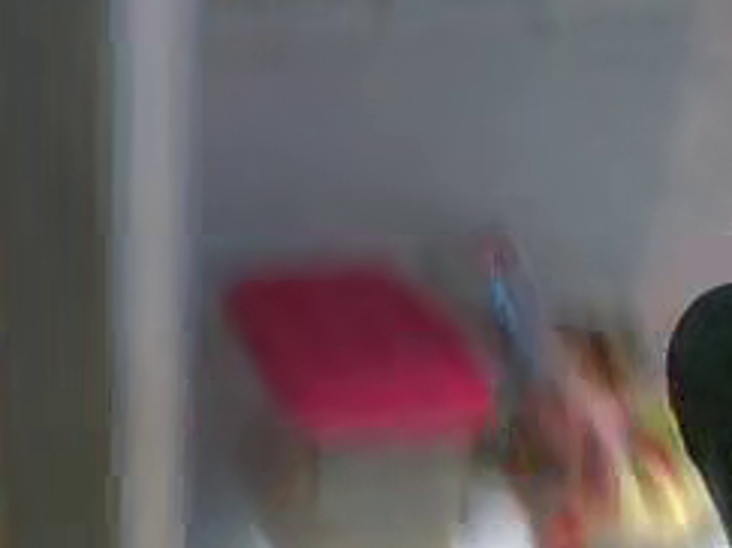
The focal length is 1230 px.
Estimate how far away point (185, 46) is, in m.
0.17
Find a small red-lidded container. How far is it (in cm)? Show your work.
Location: (372, 380)
Edge pixels: (253, 438), (491, 398)
Apparent span = sqrt((491 - 253)^2 + (438 - 398)^2) = 241 px
True span ≈ 7.3 cm
Depth = focal length * true span / apparent span = 1230 * 7.3 / 241 = 37.3 cm
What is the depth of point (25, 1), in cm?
15.5
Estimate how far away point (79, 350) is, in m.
0.18
